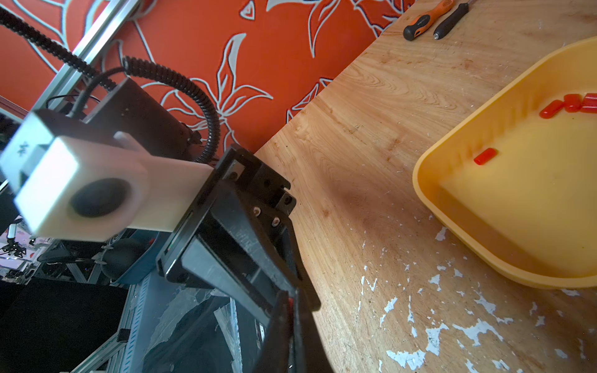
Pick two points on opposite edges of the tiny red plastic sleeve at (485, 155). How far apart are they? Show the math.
Real size ≈ 2.9 cm
Edge pixels: (476, 163), (494, 149)
Size in pixels = √((494 − 476)² + (163 − 149)²) = 23 px
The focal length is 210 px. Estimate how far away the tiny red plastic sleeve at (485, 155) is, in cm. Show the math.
Distance from the camera = focal length × real size / size in pixels = 210 × 2.9 / 23 = 26.5 cm
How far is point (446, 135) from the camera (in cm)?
25.9
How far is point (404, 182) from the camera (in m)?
0.330
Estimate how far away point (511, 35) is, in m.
0.351
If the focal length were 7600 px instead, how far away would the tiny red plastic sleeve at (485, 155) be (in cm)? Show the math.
Distance from the camera = focal length × real size / size in pixels = 7600 × 2.9 / 23 = 958.3 cm
